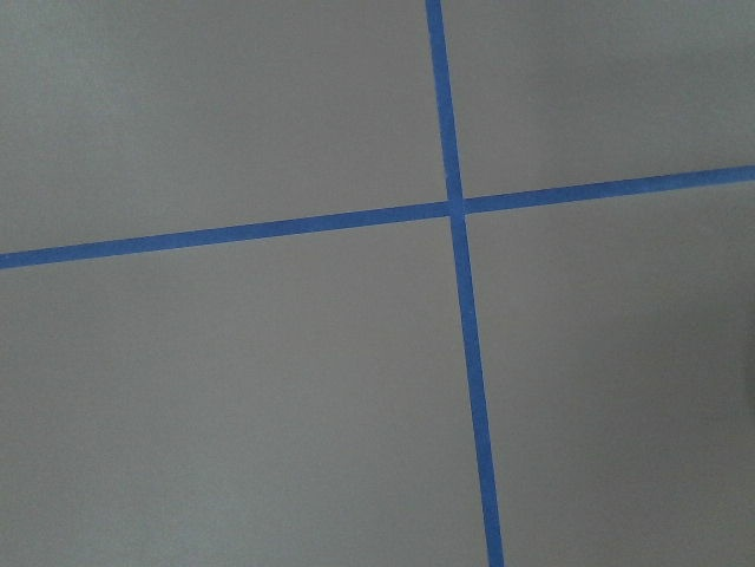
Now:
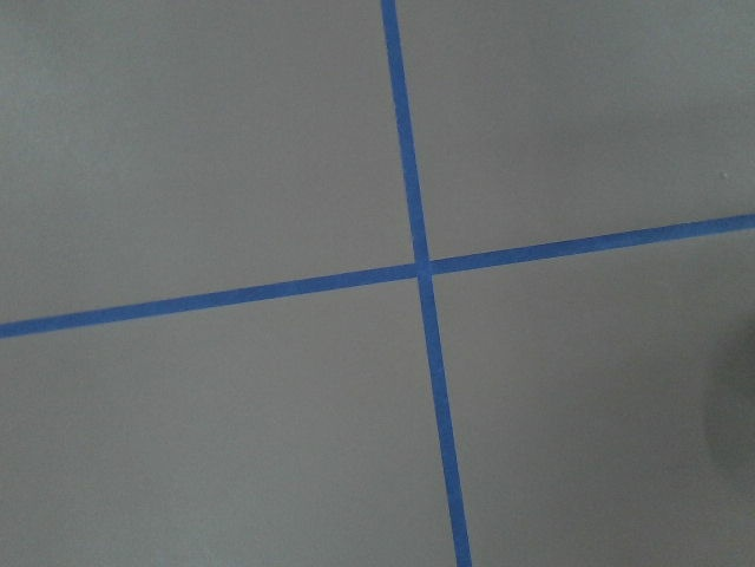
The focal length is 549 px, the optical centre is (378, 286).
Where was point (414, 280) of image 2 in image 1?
[447, 219]
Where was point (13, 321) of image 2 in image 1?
[27, 253]
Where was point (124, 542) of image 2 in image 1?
[141, 482]
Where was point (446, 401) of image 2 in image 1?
[476, 344]
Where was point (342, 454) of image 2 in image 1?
[368, 396]
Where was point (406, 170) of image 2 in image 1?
[441, 103]
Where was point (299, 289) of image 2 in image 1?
[326, 226]
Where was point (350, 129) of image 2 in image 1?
[384, 58]
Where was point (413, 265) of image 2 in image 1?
[446, 203]
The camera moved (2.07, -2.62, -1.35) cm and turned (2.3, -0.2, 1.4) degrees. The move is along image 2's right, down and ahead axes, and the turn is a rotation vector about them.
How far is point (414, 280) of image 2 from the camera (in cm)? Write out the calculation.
In image 1: (447, 219)
Lens distortion: small
Corrected for the turn = (447, 219) rotated by (-2.3, 0.2, -1.4) degrees = (447, 240)
Parallax in y = 240 − 280 = -40 px
Pixels from centre = 240 − 286 = -46 px
Depth = (focal length × move down − pixels from centre × move ahead) / parallax = (549 × (-2.62) − (-46) × (-1.35)) / (-40) = (-1438.38 − 62.1) / (-40) = -1500.48 / (-40) = 37.5 cm
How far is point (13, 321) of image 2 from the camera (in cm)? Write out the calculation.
In image 1: (27, 253)
Lens distortion: small
Corrected for the turn = (27, 253) rotated by (-2.3, 0.2, -1.4) degrees = (30, 284)
Parallax in y = 284 − 321 = -37 px
Pixels from centre = 284 − 286 = -2 px
Depth = (focal length × move down − pixels from centre × move ahead) / parallax = (549 × (-2.62) − (-2) × (-1.35)) / (-37) = (-1438.38 − 2.7) / (-37) = -1441.08 / (-37) = 38.9 cm
